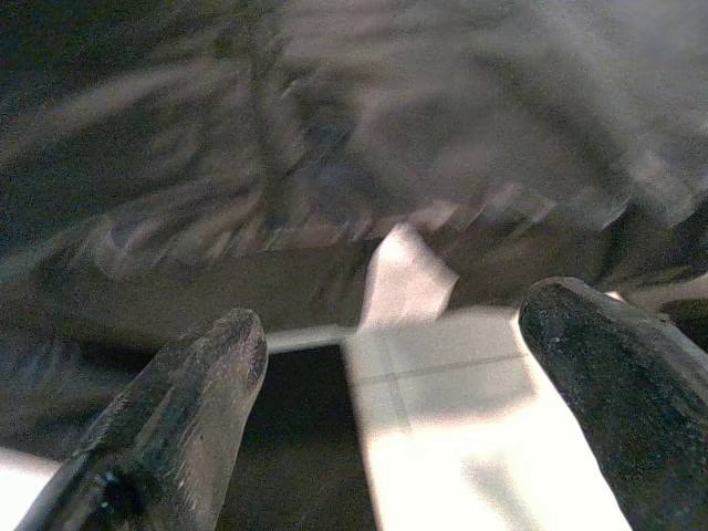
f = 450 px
| dist pixel <436, 365> to pixel <663, 461> (meters) | 0.863 |
| farther from camera (pixel <436, 365> vs pixel <663, 461>) | pixel <436, 365> |
| estimated depth of pixel <541, 300> (meters) | 0.100 |
| pixel <570, 398> depth value (meters) | 0.087 |
